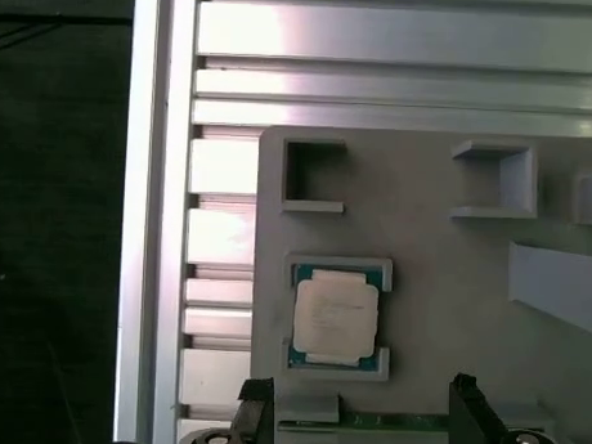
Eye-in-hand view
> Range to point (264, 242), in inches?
roughly 11.3 in
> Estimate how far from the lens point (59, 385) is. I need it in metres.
roughly 1.170 m
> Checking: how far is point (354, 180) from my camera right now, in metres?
roughly 0.282 m
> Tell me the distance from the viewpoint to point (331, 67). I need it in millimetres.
roughly 290 mm
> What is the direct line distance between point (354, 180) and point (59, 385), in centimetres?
roughly 111.1 cm
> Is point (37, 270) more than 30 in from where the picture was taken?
yes
